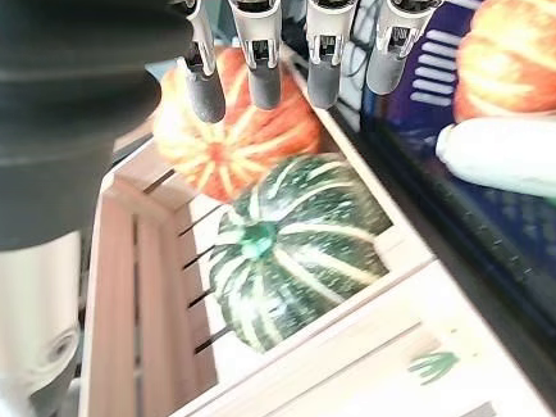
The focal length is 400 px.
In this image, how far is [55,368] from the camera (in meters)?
0.076

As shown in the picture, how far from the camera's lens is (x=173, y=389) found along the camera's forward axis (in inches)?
20.31

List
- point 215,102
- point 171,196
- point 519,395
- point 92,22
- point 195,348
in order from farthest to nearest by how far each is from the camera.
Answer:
1. point 171,196
2. point 195,348
3. point 519,395
4. point 215,102
5. point 92,22

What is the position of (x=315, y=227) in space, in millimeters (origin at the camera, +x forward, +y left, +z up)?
(387, -37, -19)

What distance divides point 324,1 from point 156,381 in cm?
49.8

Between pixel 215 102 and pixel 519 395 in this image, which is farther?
pixel 519 395

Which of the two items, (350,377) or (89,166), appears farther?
(350,377)

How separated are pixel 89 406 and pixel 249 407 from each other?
174 millimetres

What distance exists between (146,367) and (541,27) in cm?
55.8

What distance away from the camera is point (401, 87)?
52.7 cm

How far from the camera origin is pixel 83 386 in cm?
44.0

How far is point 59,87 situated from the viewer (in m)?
0.051

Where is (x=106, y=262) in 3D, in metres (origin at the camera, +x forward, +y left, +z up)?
(0.590, 0.243, -0.077)

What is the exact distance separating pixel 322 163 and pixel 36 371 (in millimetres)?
368

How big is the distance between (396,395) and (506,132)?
0.287 m

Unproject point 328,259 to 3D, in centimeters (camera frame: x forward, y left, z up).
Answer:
(36.4, -4.6, -4.7)

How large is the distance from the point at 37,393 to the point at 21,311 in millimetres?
23

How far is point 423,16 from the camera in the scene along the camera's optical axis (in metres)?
0.123

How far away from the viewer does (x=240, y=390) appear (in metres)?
0.350

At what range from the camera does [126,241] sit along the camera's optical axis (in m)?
0.652

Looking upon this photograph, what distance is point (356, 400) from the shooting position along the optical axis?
1.407 feet

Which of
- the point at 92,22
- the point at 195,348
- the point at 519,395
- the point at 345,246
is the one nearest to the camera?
the point at 92,22

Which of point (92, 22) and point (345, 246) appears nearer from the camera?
point (92, 22)
